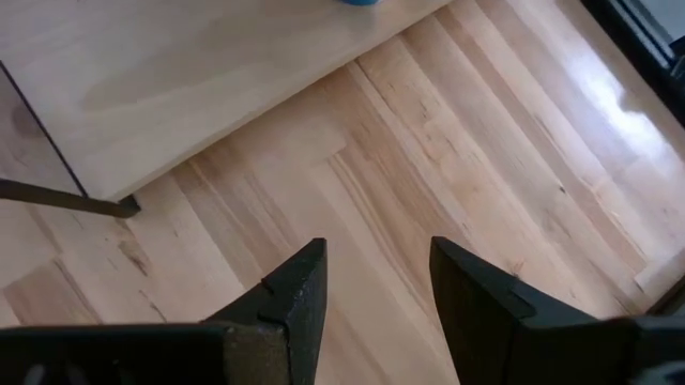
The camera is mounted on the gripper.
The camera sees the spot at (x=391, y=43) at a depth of twelve inches.
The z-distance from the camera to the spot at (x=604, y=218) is twelve inches.
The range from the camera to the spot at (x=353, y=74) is twelve inches.
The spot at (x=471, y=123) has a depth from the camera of twelve inches.
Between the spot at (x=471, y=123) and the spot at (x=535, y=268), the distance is five inches.
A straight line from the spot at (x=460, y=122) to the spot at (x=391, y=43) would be four inches long.
